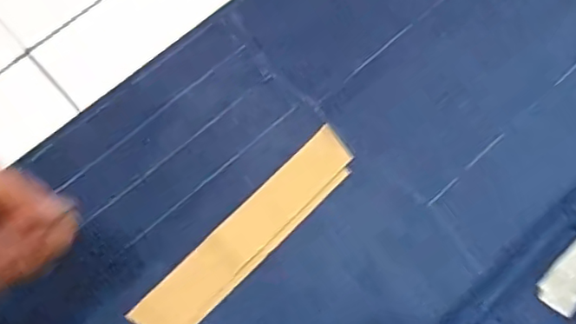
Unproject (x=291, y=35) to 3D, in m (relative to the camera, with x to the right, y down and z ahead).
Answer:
(0.005, -0.144, 0.674)

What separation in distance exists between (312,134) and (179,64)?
17.3cm

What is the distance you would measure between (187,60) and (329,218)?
0.794 feet

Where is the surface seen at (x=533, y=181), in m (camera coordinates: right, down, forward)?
(0.246, 0.020, 0.583)

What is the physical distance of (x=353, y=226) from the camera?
0.580m

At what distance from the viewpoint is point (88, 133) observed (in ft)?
2.081

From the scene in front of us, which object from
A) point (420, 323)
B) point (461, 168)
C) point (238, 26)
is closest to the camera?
point (420, 323)

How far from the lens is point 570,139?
0.603 meters

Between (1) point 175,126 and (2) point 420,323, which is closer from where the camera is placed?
(2) point 420,323

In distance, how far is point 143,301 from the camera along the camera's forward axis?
1.846 feet

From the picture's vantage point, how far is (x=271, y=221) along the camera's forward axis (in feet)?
1.929

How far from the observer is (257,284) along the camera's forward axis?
0.570m

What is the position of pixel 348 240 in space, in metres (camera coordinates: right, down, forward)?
(0.059, 0.077, 0.577)

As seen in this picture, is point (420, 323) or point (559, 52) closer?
point (420, 323)

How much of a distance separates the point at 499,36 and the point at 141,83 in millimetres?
406

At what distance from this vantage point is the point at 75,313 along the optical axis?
54.8 cm

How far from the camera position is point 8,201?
0.395 m

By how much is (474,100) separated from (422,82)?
0.191 ft

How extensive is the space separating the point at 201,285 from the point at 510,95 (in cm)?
38.3

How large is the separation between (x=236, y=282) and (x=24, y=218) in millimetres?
223

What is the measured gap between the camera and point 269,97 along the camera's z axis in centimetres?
64.9

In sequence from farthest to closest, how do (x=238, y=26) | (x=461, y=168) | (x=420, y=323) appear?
(x=238, y=26) > (x=461, y=168) > (x=420, y=323)
